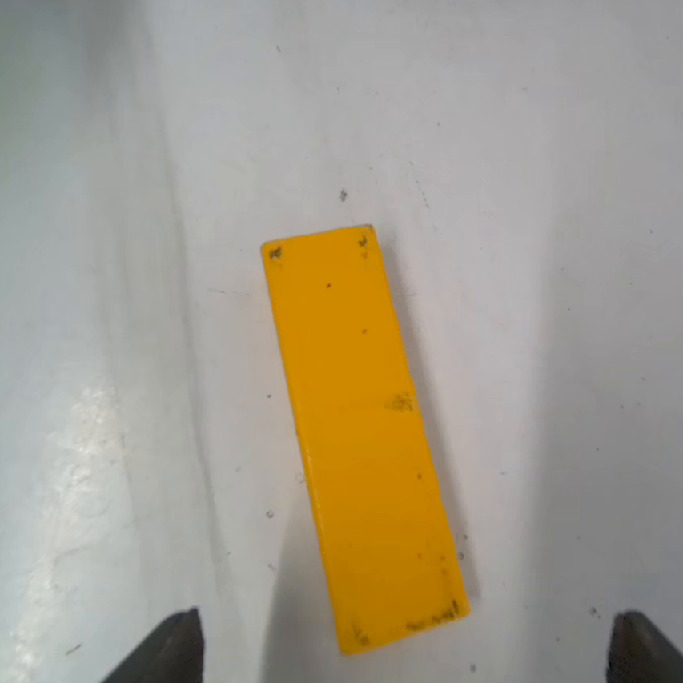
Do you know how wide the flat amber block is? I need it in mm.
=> 28
